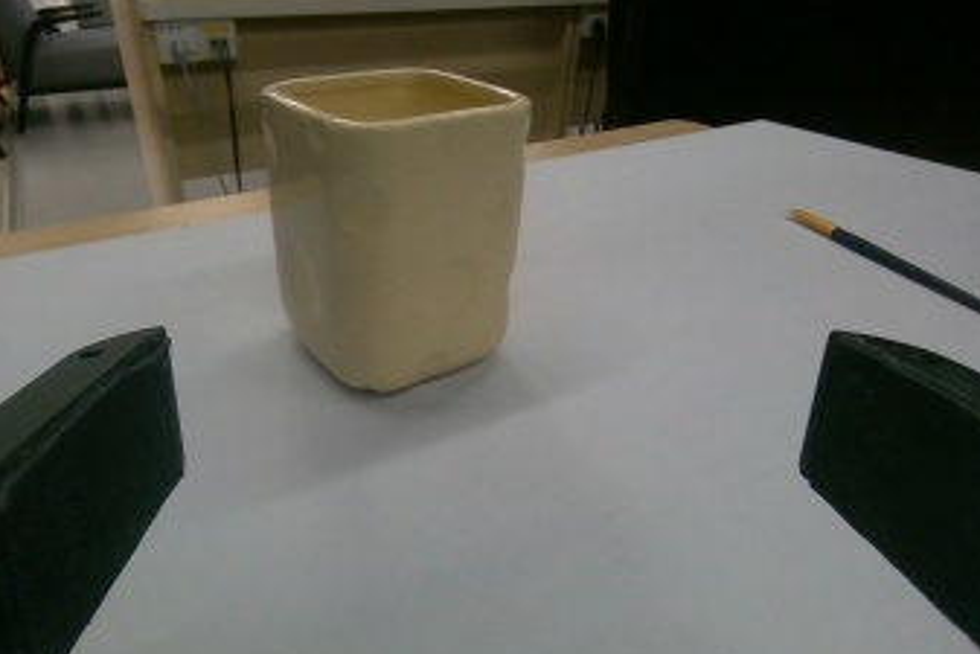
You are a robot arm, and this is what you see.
Prompt: will need to grip the cup at (399, 216), how wide is it
[cm]
Response: 9.8 centimeters

Prompt: Identify whichever of the cup at (399, 216) and the pencil at (900, 263) lies farther from the camera.
Response: the pencil

